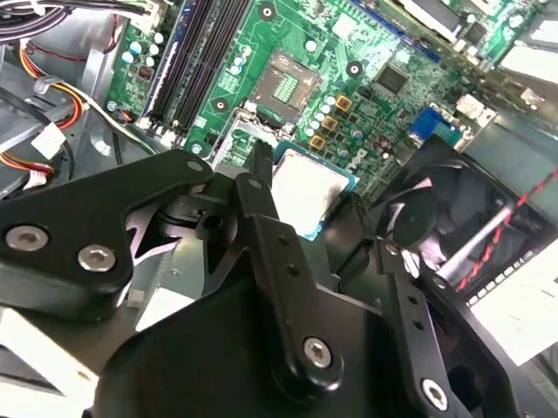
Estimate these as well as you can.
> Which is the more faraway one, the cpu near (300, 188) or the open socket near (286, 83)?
The open socket
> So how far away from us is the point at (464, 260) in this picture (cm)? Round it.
17 centimetres
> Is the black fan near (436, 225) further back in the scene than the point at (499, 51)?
No
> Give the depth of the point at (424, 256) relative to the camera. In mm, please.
202 millimetres
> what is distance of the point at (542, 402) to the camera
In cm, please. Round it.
9 centimetres
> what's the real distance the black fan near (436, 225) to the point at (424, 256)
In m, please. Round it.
0.02 metres
